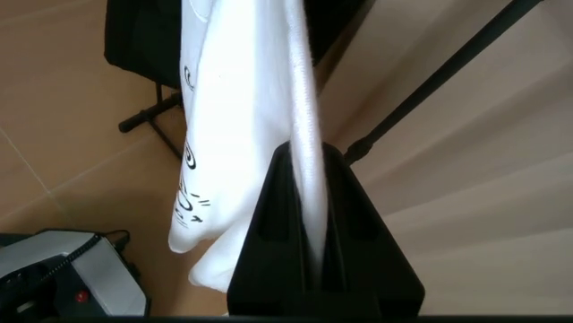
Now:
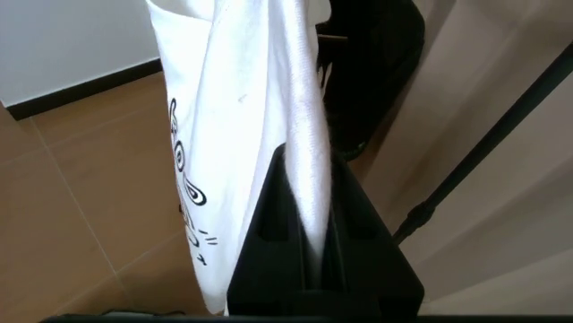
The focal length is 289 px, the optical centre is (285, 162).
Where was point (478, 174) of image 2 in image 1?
[417, 114]
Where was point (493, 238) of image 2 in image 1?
[419, 173]
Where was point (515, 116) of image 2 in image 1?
[458, 62]
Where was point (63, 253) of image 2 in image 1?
out of view
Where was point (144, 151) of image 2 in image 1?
[73, 59]
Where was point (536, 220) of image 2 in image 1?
[456, 159]
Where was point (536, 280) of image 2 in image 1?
[445, 208]
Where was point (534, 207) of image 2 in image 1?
[457, 148]
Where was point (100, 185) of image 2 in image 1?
[20, 96]
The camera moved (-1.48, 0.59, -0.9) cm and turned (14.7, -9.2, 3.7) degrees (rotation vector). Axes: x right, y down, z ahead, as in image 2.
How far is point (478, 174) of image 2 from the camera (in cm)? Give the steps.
Match in image 1: (417, 114)
Lens distortion: small
Without the rotation = (417, 114) rotated by (-14.7, 9.2, -3.7) degrees = (474, 177)
Parallax in x = 474 − 478 = -4 px, too small to triangulate
Depth ≈ 61.2 cm
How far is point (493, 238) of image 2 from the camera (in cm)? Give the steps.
Match in image 1: (419, 173)
Lens distortion: small
Without the rotation = (419, 173) rotated by (-14.7, 9.2, -3.7) degrees = (491, 243)
Parallax in y = 243 − 238 = 5 px, too small to triangulate
Depth ≈ 65.8 cm
